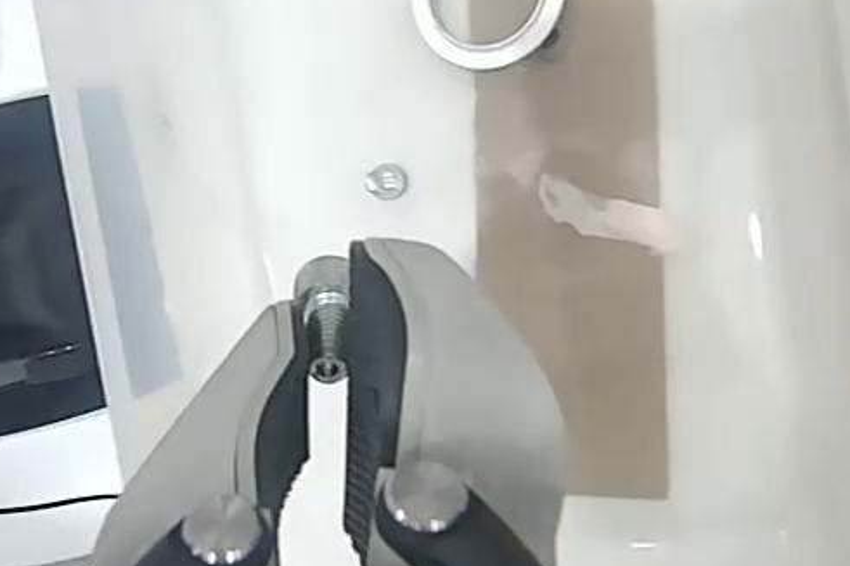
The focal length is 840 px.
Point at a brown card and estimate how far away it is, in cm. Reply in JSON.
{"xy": [582, 357], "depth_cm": 28.0}
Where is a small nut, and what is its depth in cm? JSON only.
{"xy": [383, 179], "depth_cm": 29.4}
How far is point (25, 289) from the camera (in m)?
0.81
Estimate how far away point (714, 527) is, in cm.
27.3
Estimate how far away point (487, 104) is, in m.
0.28
